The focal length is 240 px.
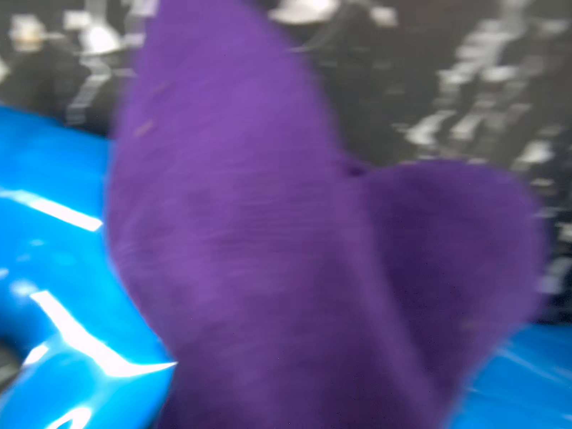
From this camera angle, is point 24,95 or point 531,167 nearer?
point 24,95

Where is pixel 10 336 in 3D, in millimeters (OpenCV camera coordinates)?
(-93, 39, 70)

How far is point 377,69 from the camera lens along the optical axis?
0.228 ft

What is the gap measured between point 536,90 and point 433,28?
0.114 ft

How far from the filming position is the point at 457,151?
0.265 feet

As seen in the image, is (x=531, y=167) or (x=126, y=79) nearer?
(x=126, y=79)

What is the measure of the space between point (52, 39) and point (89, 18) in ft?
0.04

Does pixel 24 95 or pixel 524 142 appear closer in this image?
pixel 24 95

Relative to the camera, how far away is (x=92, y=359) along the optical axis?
0.08 metres

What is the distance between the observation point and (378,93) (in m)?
0.07

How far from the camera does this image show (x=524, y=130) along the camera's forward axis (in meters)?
0.08

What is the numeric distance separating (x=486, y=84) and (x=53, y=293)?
14.5cm

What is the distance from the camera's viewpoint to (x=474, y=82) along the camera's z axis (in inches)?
2.90

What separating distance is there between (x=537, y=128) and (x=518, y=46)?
0.92 inches

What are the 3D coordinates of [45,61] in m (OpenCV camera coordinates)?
(-0.066, -0.039, 0.059)

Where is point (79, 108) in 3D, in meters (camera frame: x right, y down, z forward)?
(-0.061, -0.029, 0.064)

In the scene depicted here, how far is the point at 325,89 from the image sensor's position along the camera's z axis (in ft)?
0.23

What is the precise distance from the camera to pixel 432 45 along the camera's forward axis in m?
0.07

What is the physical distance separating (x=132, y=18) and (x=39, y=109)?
3.7 cm

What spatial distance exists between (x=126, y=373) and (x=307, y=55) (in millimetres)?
117

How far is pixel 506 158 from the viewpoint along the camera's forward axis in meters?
0.08
